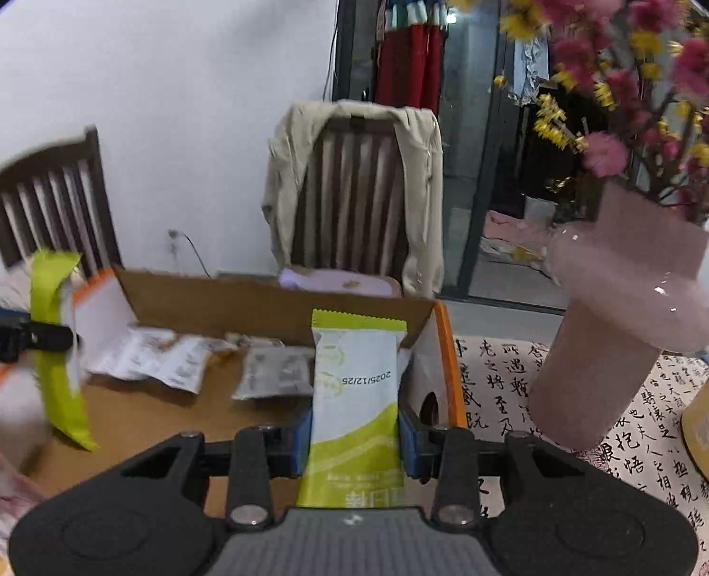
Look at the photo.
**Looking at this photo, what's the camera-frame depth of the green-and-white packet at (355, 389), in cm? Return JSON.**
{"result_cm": 13.0}

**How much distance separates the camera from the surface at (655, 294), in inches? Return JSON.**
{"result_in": 5.9}

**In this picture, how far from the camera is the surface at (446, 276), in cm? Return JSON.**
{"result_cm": 183.7}

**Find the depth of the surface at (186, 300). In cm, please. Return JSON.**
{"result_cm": 29.6}

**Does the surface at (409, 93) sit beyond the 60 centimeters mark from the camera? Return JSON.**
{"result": true}

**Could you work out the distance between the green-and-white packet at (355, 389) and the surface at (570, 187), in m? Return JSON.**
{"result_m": 3.594}

